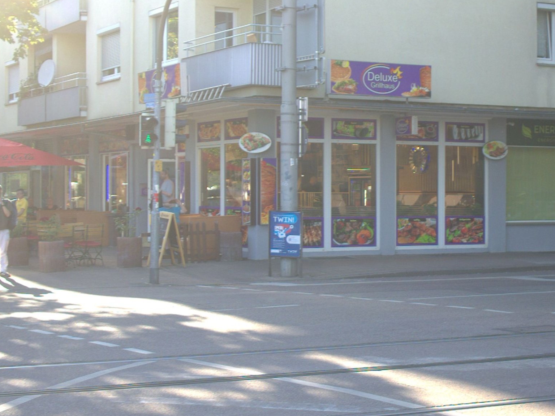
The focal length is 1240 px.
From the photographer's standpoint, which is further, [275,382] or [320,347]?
[320,347]

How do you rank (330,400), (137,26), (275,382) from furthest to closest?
(137,26) > (275,382) > (330,400)

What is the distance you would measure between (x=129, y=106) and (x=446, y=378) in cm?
2389

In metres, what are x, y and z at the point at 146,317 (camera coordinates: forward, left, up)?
(16.13, 1.71, -1.41)

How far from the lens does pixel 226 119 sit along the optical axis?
28.2 m

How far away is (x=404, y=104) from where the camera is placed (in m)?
26.6

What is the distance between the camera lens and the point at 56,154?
114ft

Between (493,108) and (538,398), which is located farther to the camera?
(493,108)

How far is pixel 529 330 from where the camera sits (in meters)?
14.2

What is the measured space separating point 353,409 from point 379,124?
1883 centimetres

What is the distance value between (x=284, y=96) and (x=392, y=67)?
2.36 metres

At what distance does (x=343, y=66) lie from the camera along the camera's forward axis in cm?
2525

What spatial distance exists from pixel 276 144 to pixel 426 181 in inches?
277

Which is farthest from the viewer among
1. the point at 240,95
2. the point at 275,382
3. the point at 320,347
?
the point at 240,95

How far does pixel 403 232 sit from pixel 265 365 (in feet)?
54.5

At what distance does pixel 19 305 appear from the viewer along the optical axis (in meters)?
18.1

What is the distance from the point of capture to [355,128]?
89.3 feet

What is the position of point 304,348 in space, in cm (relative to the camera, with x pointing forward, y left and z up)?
(1263, -28, -142)

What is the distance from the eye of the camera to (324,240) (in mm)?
26846

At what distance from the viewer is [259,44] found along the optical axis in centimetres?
2686

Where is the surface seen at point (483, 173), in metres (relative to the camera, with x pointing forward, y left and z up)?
(29.44, -4.91, 0.83)

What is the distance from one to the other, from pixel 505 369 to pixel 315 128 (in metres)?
15.9
